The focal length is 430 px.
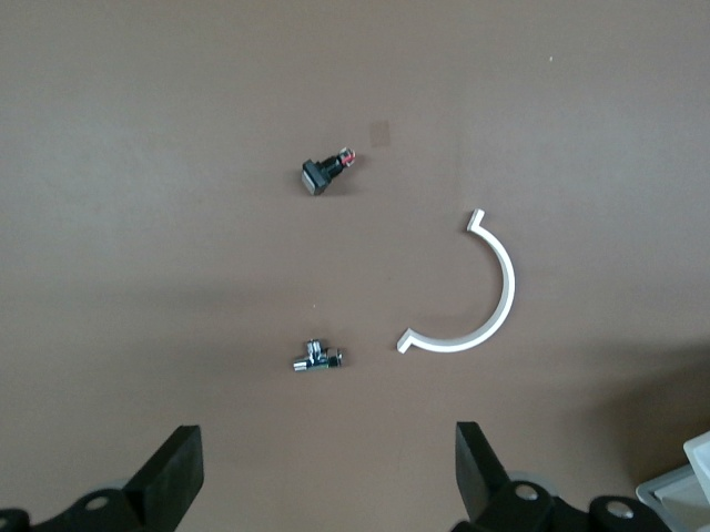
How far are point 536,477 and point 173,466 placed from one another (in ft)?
1.821

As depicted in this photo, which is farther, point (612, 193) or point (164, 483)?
point (612, 193)

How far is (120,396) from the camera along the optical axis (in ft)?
1.845

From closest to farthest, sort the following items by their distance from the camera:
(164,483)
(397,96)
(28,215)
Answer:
(164,483), (397,96), (28,215)

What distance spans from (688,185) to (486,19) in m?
0.308

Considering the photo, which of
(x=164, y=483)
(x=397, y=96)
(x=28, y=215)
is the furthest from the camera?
(x=28, y=215)

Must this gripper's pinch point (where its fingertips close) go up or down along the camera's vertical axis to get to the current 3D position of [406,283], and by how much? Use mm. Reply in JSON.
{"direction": "up", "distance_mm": 47}

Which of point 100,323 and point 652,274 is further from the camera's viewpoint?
point 100,323

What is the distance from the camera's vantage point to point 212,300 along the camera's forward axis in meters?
0.543

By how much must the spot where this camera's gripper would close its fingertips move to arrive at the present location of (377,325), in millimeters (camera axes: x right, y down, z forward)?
(34, 6, 374)

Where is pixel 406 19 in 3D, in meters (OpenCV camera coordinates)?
(0.056, -0.292, 0.495)

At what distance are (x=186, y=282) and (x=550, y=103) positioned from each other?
1.609 ft

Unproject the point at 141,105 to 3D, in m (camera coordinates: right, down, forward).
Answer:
(-0.263, -0.200, 0.518)

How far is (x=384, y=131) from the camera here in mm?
510

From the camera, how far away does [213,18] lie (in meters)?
0.503

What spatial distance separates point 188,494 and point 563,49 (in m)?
0.565

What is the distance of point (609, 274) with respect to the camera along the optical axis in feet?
1.705

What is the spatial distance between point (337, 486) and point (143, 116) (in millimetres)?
529

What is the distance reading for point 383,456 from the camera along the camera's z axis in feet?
1.832

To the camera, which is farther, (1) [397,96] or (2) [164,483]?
(1) [397,96]

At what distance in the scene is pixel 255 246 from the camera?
20.96 inches

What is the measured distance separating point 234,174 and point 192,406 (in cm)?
30.4

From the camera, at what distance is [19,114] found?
0.525 meters

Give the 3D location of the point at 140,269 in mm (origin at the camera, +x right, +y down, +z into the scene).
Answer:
(-276, -1, 542)

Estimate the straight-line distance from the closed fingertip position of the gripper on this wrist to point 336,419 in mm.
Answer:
412

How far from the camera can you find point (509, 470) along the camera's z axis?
0.553 meters

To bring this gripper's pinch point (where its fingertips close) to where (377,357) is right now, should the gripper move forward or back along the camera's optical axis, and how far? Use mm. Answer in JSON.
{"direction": "forward", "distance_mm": 379}
